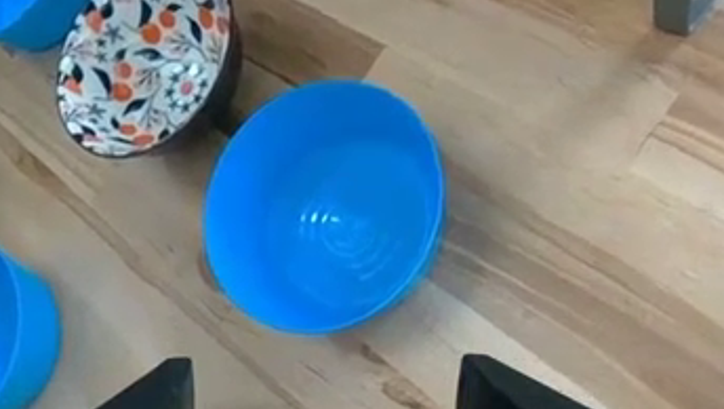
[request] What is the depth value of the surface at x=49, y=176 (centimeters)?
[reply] ~44.9 centimeters.
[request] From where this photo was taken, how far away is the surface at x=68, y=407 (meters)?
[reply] ~0.390 meters.
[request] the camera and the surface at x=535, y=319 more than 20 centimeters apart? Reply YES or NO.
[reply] YES.
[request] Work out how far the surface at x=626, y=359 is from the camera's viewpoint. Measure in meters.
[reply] ~0.294 meters.
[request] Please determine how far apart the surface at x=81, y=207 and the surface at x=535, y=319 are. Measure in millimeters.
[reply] ~290 millimeters.
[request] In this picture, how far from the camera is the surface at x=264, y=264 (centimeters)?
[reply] ~34.4 centimeters.
